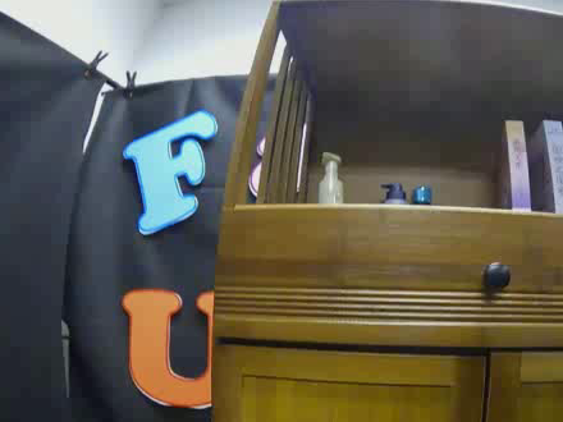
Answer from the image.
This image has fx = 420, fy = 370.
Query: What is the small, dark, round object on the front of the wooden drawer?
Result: A drawer knob
Query: In this photo, does the spot at pixel (390,229) lie less than 80cm from the point the shot was taken from?
Result: Yep
Query: Which is more close to camera, the wooden shoe cabinet at (456,257) or the spot at pixel (361,93)?
Result: The closer one is the wooden shoe cabinet at (456,257).
Query: Given the spot at pixel (436,290) and the spot at pixel (297,200), return the one closer to the camera.
Result: The nearer one is the spot at pixel (436,290).
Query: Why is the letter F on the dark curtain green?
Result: The letter F is not green; it is blue.
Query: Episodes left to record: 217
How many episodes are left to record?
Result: 217 episodes
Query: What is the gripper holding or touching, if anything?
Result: Nothing visible
